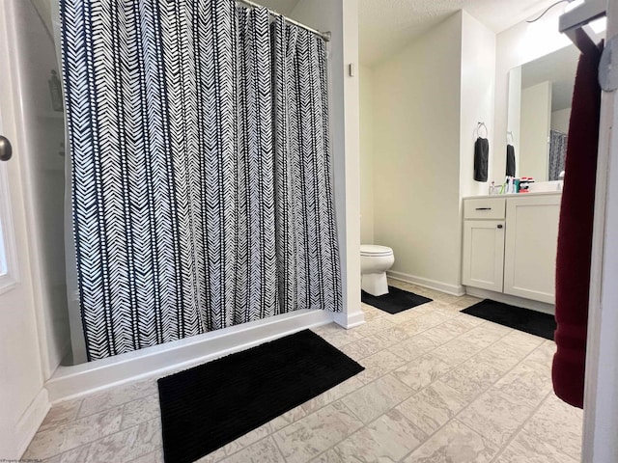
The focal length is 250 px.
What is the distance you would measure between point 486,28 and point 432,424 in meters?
2.94

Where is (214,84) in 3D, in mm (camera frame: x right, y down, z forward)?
(-481, -752, 1292)

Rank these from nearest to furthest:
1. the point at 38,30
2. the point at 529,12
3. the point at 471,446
the point at 471,446 → the point at 38,30 → the point at 529,12

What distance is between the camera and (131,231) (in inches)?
44.5

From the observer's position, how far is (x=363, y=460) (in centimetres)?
77

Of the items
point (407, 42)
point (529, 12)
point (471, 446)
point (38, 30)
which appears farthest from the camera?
point (407, 42)

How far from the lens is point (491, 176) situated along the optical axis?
7.60 feet

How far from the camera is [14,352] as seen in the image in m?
0.81

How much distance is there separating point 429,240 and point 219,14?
7.38ft

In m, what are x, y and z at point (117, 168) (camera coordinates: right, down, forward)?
(-0.82, -0.27, 1.08)

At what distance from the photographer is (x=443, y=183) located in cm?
220

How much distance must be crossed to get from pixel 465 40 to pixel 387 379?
2545 millimetres

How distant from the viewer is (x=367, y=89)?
110 inches

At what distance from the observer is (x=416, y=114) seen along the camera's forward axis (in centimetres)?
237

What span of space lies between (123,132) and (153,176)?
8.1 inches

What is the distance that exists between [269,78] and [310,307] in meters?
1.41

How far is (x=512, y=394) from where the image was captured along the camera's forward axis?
1.03m

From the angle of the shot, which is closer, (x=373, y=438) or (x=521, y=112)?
(x=373, y=438)

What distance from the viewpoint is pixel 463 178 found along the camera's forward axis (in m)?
2.12

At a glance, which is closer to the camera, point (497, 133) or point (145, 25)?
point (145, 25)

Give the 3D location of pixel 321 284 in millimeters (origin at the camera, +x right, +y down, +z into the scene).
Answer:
(79, 345, 1657)

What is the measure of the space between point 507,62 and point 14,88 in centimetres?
321

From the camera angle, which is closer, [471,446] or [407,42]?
[471,446]
